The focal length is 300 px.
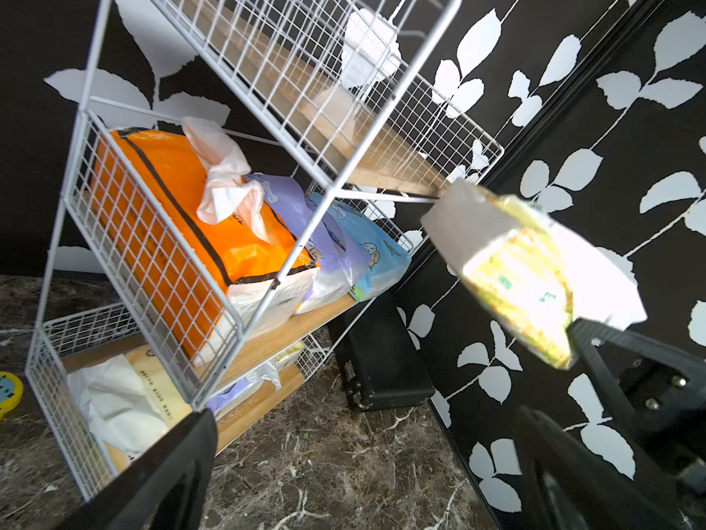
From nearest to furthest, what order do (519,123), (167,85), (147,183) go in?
(147,183) < (167,85) < (519,123)

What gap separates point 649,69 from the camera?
55.8cm

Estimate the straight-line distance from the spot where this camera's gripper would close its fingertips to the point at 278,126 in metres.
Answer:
0.120

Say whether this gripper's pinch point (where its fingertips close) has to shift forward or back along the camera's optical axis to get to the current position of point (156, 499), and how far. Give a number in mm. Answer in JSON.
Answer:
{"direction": "back", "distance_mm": 21}

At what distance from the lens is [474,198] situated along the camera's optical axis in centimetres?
20.0

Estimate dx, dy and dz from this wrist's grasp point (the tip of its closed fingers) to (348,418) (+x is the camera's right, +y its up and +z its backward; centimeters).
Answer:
(-1.3, -22.2, -47.1)

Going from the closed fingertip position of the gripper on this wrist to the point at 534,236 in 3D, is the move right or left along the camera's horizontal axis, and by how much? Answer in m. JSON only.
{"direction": "right", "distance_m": 0.105}

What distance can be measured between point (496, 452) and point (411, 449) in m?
0.248

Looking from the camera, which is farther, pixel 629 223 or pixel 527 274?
pixel 629 223

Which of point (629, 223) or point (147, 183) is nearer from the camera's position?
point (147, 183)

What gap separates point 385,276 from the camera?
1.200 ft

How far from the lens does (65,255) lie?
18.03 inches

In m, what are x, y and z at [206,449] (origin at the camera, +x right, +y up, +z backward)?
(-0.044, -0.052, -0.094)

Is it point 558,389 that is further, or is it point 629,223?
point 558,389

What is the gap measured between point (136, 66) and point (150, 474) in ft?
1.365

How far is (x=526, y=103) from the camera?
0.641 meters

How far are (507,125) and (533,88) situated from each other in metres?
0.082

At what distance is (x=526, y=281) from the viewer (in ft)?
0.594

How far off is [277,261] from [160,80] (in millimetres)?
302

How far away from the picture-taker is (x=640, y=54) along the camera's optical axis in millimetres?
570

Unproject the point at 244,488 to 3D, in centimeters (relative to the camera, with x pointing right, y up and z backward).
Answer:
(-13.9, -27.0, -40.2)

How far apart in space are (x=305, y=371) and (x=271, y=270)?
405 millimetres

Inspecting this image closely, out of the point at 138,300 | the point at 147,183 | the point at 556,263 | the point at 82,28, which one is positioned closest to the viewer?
the point at 556,263

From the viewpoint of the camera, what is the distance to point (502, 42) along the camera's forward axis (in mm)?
503

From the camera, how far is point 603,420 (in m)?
0.562

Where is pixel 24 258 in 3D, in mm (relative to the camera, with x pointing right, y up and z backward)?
(-444, 9, -432)

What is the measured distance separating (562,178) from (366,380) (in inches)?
23.96
